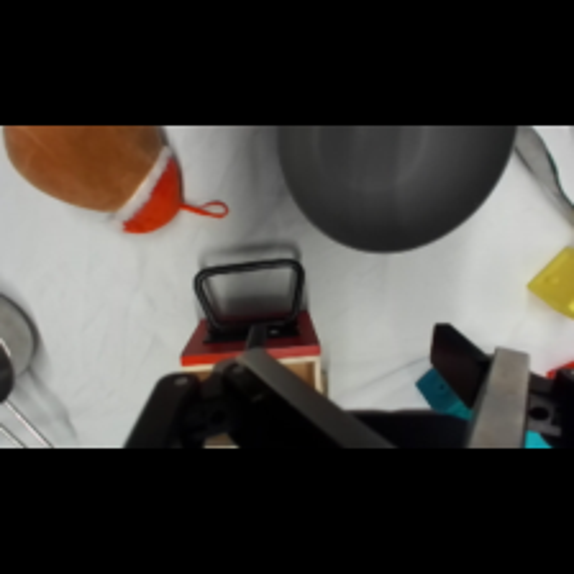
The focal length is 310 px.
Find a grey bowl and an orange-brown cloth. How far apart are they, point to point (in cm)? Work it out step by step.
Grey bowl: at (390, 180), depth ≈ 29.4 cm
Orange-brown cloth: at (96, 165), depth ≈ 21.1 cm
Difference in the image plane ≈ 22.9 cm
Depth difference = 29.4 - 21.1 = 8.3 cm
Total distance = √(difference in the image plane² + depth difference²) = √(22.9² + 8.3²) = 24.4 cm
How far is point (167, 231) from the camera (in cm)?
30.4
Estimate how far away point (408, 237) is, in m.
0.27
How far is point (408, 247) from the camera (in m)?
0.26
